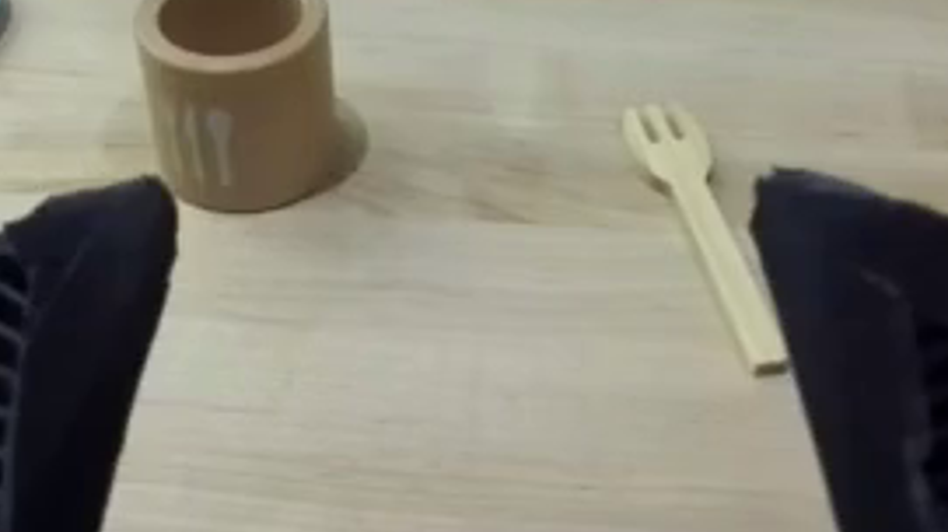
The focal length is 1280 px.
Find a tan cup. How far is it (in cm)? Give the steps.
Location: (236, 22)
Endpoints: (149, 99), (329, 75)
Apparent size = √((329 − 149)² + (99 − 75)²) = 182 px
True size ≈ 5.4 cm
Distance from the camera = focal length × true size ÷ apparent size = 1280 × 5.4 ÷ 182 = 38.0 cm
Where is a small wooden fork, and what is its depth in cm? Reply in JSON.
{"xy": [662, 131], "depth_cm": 43.4}
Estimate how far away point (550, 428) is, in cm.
34.4
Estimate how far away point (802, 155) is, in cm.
42.6
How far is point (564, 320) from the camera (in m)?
0.372
